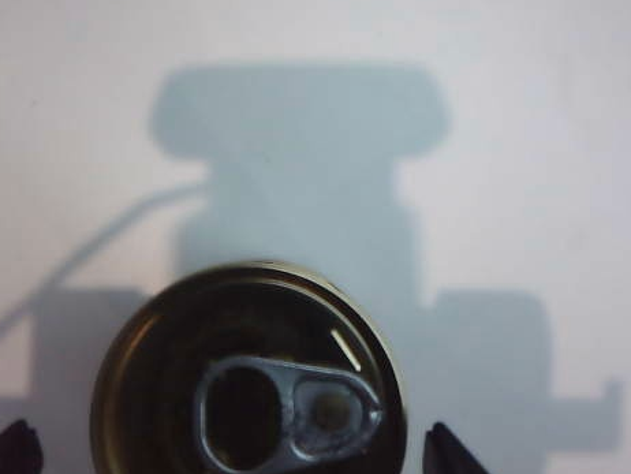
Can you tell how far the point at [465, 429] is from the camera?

Around 18.1 centimetres.

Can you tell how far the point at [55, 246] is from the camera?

Around 17.7 centimetres.

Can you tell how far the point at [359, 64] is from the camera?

Around 18.0 centimetres.

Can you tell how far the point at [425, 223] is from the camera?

Around 18.0 centimetres.

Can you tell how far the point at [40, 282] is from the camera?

Around 17.7 centimetres.

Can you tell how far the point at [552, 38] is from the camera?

Around 18.1 centimetres.

